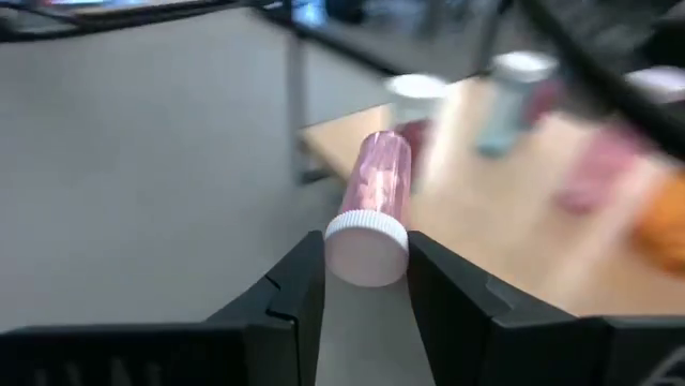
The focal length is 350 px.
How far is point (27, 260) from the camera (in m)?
0.212
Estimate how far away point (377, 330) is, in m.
0.189
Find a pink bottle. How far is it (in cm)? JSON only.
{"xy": [367, 250], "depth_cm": 10.6}
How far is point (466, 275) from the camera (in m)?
0.078
